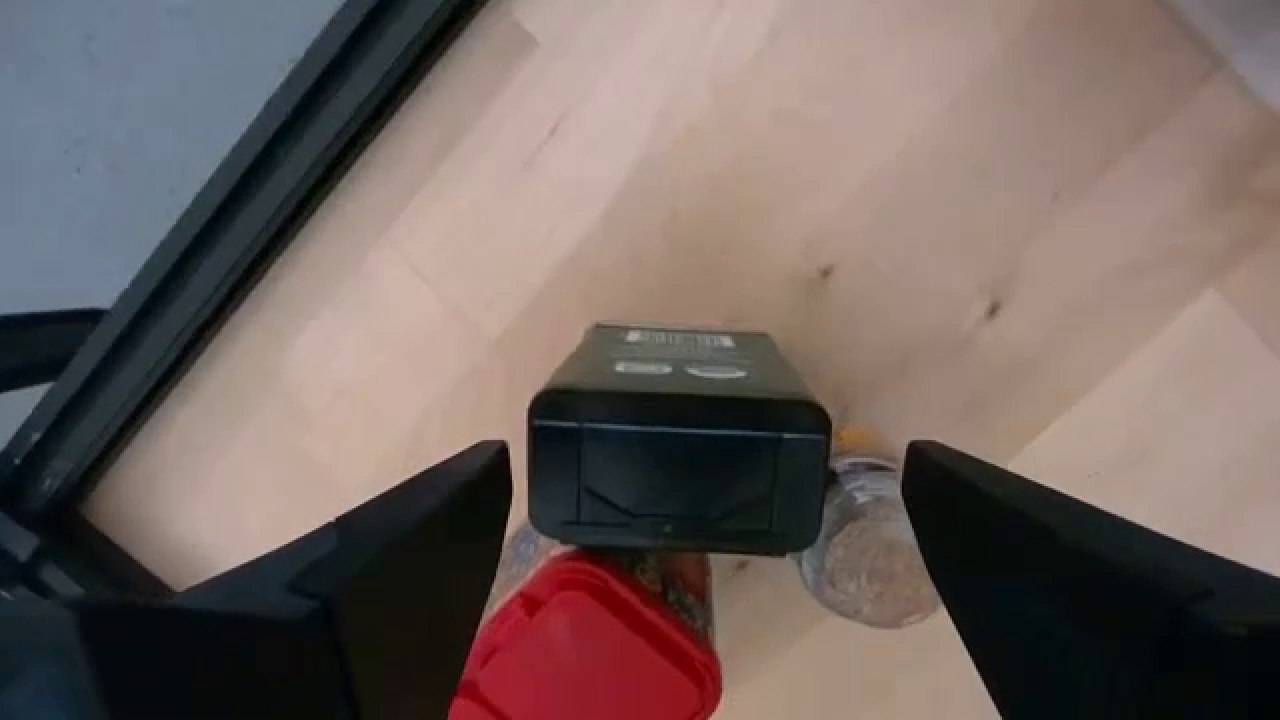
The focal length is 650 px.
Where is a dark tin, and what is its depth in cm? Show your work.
Pixel: (679, 465)
Edge pixels: (526, 431), (830, 448)
Size in the image = sqrt((830 - 526)^2 + (448 - 431)^2) = 304 px
Real size: about 5.5 cm
Distance = focal length * real size / size in the image = 650 * 5.5 / 304 = 11.8 cm
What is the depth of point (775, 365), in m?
0.15
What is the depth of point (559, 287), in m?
0.19
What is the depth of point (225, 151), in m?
0.19
